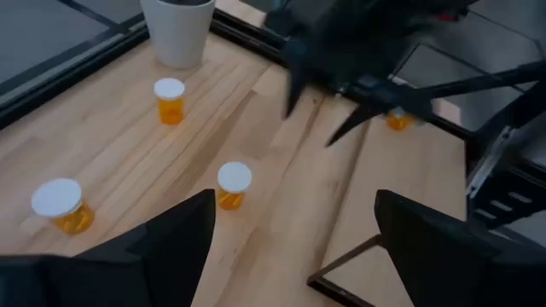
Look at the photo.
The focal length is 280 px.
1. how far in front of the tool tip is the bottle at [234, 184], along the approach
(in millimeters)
The bottle at [234, 184] is 231 millimeters ahead.
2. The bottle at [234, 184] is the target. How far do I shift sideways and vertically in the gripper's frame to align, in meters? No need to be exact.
Move the gripper 0.06 meters to the left and 0.10 meters down.
